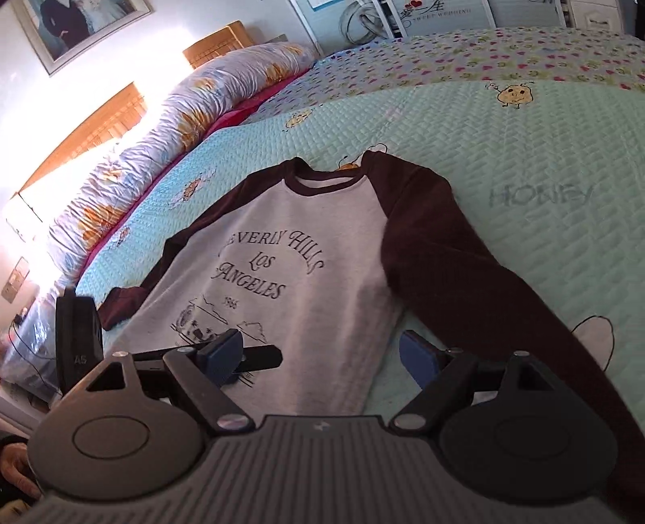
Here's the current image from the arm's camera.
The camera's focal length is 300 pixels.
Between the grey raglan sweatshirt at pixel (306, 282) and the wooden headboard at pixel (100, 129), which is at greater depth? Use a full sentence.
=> Of the grey raglan sweatshirt at pixel (306, 282) and the wooden headboard at pixel (100, 129), the more remote from the camera is the wooden headboard.
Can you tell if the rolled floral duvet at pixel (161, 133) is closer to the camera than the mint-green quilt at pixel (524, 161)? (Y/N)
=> N.
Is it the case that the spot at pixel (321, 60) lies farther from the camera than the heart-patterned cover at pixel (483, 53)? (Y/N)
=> Y.
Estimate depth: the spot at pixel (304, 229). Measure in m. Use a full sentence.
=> Relative to the camera, the spot at pixel (304, 229) sits at a depth of 0.381 m.
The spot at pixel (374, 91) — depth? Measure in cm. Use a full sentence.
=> Seen from the camera, the spot at pixel (374, 91) lies at a depth of 70.7 cm.
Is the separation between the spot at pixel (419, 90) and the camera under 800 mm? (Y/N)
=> Y.
